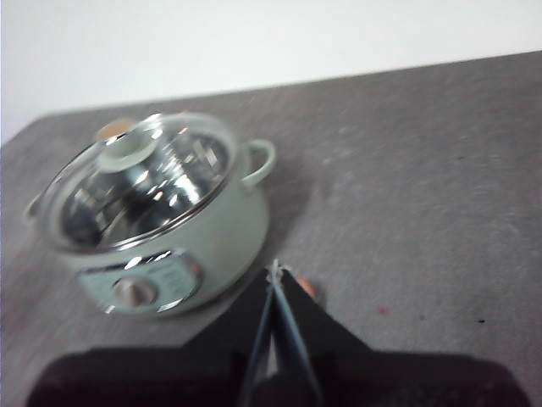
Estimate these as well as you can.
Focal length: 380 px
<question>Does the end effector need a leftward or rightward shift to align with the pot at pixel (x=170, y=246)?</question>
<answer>left</answer>
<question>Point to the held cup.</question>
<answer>not in the image</answer>
